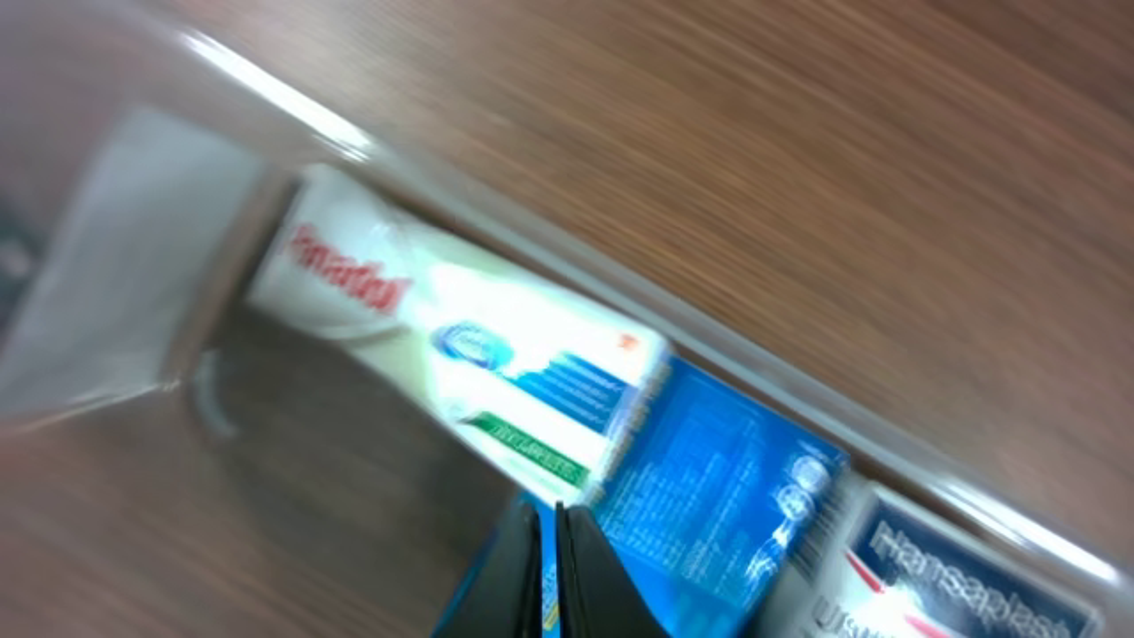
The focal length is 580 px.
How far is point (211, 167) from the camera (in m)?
0.206
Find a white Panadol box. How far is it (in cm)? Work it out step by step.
Location: (525, 364)
Edges: (269, 248), (626, 429)
Size in the image = √((626 - 269)² + (429 - 248)²) = 400 px
True size ≈ 11.9 cm
Depth = focal length · true size / size in the image = 580 · 11.9 / 400 = 17.3 cm
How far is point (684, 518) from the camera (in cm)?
16.7
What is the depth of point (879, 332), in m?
0.199
